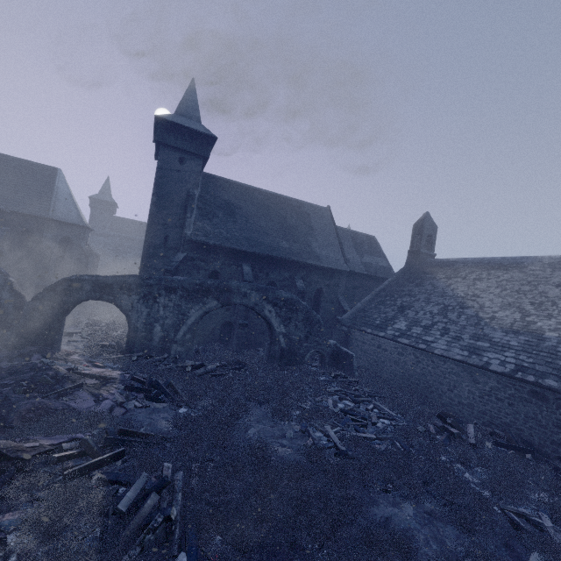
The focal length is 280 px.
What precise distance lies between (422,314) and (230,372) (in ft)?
40.4

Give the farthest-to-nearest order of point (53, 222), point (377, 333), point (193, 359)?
point (53, 222) → point (377, 333) → point (193, 359)

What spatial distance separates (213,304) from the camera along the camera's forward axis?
15.4 metres

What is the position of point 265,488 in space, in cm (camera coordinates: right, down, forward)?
(-35, 469, 632)

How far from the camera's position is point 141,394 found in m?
10.8

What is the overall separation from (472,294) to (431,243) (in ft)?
26.5

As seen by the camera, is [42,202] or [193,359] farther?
[42,202]

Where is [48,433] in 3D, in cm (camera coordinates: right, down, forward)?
(-580, 383, 702)

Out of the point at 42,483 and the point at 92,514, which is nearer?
the point at 92,514

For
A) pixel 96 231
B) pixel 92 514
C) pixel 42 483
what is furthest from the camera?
pixel 96 231

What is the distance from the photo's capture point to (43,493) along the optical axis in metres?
5.48

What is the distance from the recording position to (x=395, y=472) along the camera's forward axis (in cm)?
791

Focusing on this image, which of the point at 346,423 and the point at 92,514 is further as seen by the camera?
the point at 346,423

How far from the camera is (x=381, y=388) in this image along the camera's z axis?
15.2 meters

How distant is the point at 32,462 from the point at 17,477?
34cm

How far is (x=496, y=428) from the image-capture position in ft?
38.8

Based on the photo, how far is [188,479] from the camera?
21.4 feet

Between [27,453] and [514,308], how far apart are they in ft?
63.6

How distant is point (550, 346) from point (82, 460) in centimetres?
1667

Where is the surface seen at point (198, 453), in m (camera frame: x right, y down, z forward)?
(-2.19, 4.62, 7.48)

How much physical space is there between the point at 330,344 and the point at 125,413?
474 inches

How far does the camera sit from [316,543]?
217 inches

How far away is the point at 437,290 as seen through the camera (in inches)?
747
